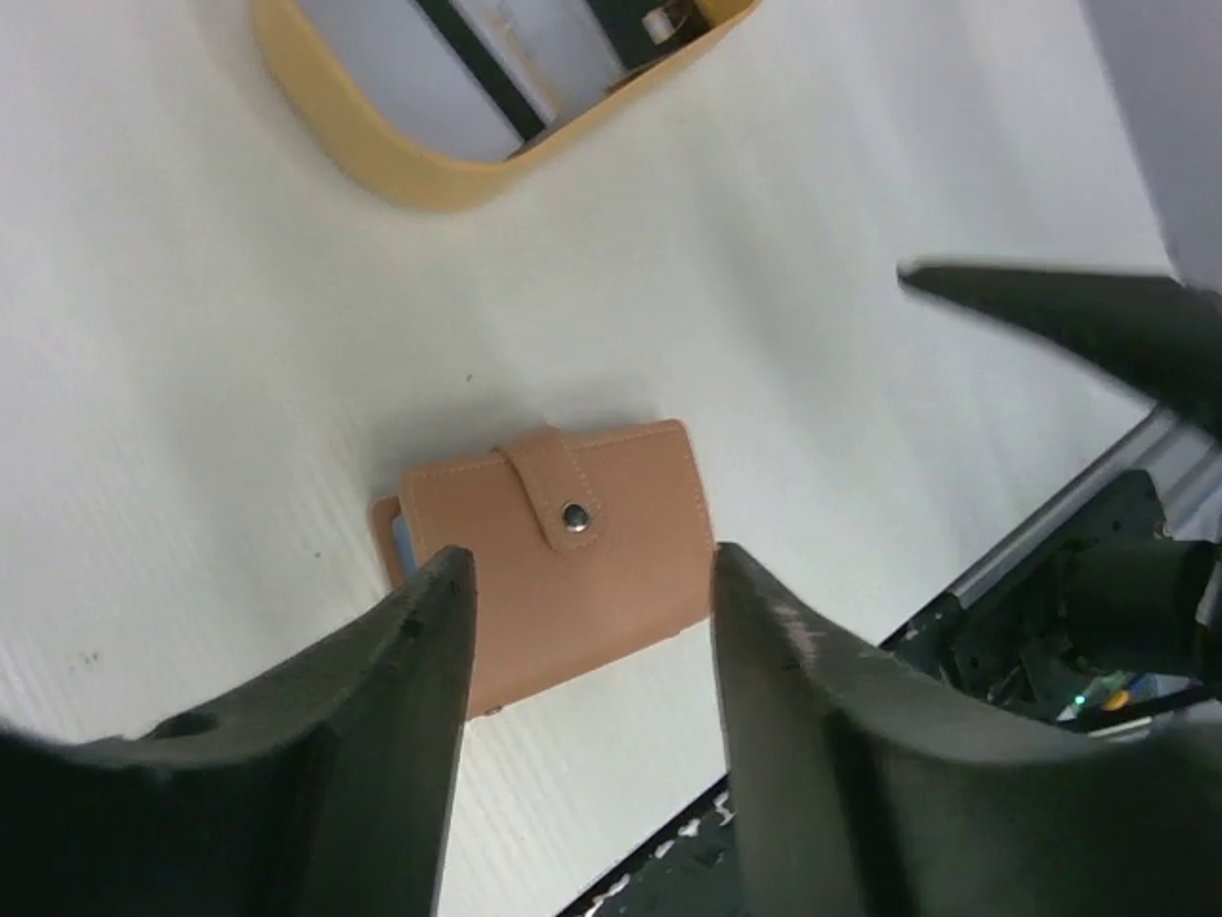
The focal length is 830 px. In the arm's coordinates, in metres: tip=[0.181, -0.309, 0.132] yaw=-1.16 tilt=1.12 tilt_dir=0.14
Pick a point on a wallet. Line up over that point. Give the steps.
Wallet: at (573, 511)
Going straight down, the gripper lands at: (399, 580)
Gap right in the picture ~ 0.048 m
Gap up in the picture ~ 0.022 m
Picture right, in the arm's axes = (cos(yaw), sin(yaw)) = (cos(-1.16), sin(-1.16)) = (0.399, -0.917)
Picture up, in the arm's axes = (-sin(yaw), cos(yaw)) = (0.917, 0.399)
Move = gap right * picture right + gap up * picture up = 0.048 * (0.399, -0.917) + 0.022 * (0.917, 0.399) = (0.039, -0.035) m
Target = tip + move = (0.181, -0.309) + (0.039, -0.035) = (0.220, -0.344) m
Length of the move = sqrt(0.039**2 + (-0.035)**2) = 0.052 m
Lined up before moving (within 0.02 m)? 0.052 >= 0.02, so no
